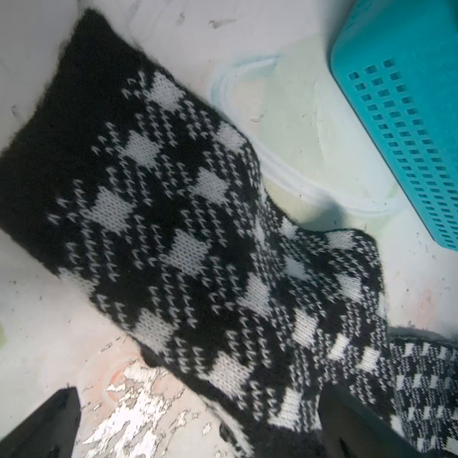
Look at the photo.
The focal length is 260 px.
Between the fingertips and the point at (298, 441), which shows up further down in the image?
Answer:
the point at (298, 441)
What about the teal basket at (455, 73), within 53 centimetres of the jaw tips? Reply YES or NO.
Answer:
YES
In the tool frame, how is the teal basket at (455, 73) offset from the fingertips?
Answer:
15.3 centimetres to the right; 10.4 centimetres up; 11.8 centimetres forward
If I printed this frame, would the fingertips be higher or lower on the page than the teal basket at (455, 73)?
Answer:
lower
